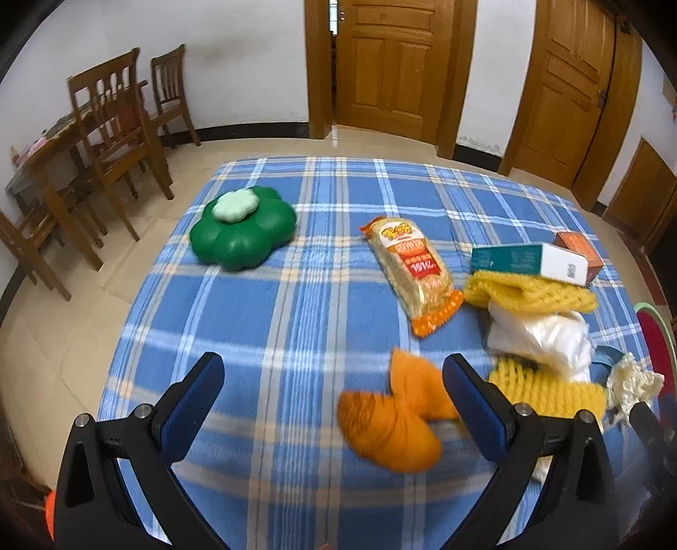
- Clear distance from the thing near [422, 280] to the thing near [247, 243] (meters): 0.055
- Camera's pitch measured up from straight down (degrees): 38
